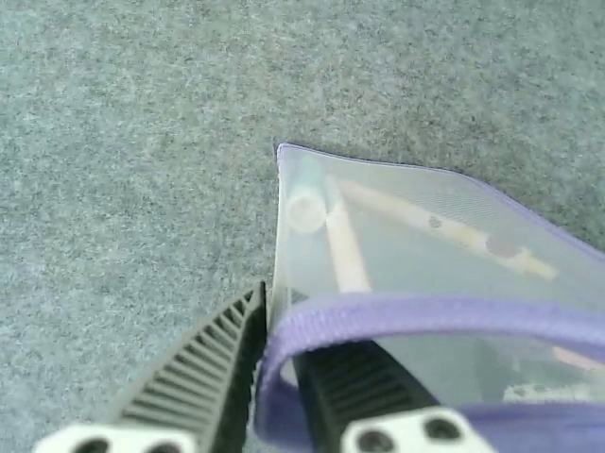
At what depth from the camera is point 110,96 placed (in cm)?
28.8

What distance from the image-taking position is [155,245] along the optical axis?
0.279 m

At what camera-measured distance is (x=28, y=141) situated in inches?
11.12

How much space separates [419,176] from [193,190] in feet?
0.489

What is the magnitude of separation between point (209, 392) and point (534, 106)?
1.003 feet

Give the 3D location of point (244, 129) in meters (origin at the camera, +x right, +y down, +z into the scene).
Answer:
(-0.038, -0.066, 0.289)

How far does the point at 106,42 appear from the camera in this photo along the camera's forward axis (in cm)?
29.2

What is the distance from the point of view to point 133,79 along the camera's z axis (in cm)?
29.0

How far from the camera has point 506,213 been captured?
10.98 inches

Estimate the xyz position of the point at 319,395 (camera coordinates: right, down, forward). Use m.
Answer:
(0.004, 0.036, 0.090)

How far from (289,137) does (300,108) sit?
0.072ft

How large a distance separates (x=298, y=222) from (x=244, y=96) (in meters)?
0.097

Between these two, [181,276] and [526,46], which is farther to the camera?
[526,46]

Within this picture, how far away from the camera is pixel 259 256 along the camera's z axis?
280 mm

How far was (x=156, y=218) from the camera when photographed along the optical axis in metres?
0.281

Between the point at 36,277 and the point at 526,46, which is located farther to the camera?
the point at 526,46

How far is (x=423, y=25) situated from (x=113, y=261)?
26.6 cm

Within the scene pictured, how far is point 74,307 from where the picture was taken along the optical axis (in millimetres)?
272

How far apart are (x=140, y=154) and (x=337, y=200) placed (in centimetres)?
13.4

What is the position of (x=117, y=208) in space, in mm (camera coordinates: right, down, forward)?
(-120, -12, 280)
